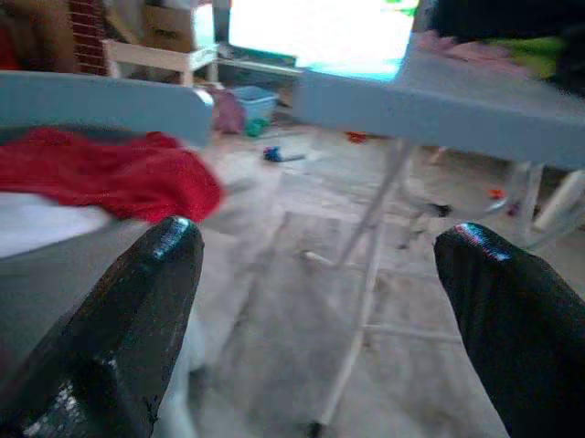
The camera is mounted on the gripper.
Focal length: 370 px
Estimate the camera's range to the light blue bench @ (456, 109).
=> 28cm
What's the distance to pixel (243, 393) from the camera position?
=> 82cm
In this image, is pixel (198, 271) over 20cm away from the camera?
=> Nope
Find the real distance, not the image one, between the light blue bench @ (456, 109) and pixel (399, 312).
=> 87cm
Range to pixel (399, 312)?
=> 105cm
